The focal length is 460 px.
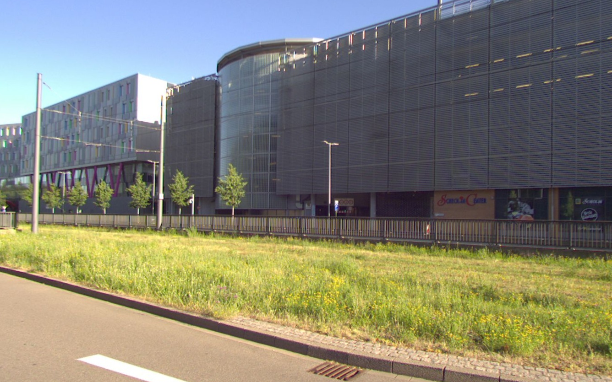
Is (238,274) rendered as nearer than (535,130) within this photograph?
Yes

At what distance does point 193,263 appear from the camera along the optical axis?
41.1 feet

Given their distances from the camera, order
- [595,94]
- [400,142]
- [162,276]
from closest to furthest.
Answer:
[162,276]
[595,94]
[400,142]

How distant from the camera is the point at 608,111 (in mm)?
38393

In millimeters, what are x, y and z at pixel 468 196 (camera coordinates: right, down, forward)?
(16017, 497, 45752)

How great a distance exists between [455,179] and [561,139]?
9688 millimetres

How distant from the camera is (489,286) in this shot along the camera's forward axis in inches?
362

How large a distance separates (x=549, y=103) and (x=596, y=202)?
9.19 metres

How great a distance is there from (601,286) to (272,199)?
5299cm

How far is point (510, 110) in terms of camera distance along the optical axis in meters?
43.2

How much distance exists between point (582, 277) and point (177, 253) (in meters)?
11.9

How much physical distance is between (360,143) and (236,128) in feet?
68.8

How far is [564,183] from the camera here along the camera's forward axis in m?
40.0

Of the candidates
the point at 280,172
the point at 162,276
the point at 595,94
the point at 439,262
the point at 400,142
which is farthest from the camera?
the point at 280,172

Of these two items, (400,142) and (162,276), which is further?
(400,142)

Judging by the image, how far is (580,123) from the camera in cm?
3987

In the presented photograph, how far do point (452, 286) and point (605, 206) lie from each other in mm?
36579

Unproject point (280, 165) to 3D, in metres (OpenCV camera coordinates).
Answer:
(-3.48, -3.36, 61.43)

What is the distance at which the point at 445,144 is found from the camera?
4710 cm

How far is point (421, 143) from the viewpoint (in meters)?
48.4

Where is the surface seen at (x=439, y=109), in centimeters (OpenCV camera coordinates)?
(1363, -810, 4764)

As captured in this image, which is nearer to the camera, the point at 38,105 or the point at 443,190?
the point at 38,105

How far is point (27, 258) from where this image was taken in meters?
12.4
